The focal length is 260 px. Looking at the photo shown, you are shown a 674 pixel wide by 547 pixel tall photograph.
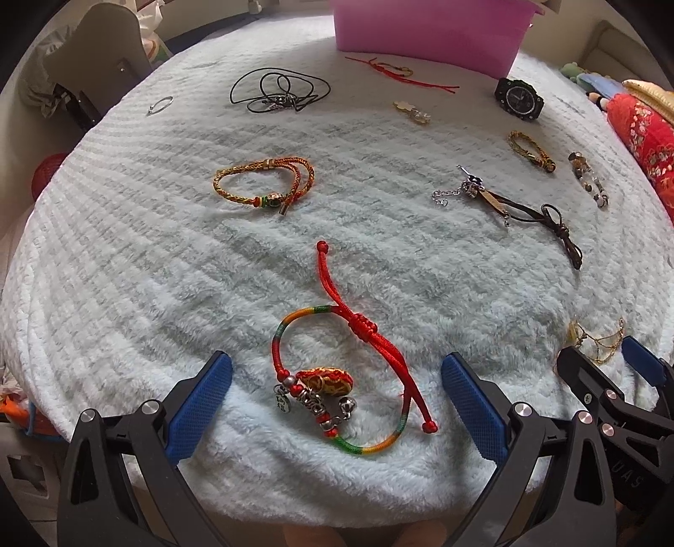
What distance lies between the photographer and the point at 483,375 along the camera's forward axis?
9.7 centimetres

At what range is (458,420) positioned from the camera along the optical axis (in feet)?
0.291

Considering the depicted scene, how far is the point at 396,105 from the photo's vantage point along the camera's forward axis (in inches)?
7.32

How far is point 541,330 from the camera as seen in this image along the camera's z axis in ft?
0.339

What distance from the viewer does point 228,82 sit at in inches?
9.52

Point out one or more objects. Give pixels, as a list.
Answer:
- red bracelet (337, 374)

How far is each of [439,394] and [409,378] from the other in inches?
0.69

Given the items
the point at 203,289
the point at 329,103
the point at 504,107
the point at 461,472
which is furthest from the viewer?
the point at 504,107

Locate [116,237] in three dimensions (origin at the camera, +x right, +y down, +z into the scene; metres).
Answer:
(-0.161, -0.032, 0.135)

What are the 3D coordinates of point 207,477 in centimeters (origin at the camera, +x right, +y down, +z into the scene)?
(-5.8, 8.8, 8.0)

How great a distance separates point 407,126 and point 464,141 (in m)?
0.049

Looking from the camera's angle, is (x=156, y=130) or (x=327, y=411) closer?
(x=327, y=411)

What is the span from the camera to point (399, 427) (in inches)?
3.48

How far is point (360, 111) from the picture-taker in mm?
184

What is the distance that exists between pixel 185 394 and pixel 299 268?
7.5 centimetres

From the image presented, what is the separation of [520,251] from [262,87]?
0.293 m

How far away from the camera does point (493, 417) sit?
6.3 centimetres

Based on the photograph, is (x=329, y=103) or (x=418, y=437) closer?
(x=418, y=437)
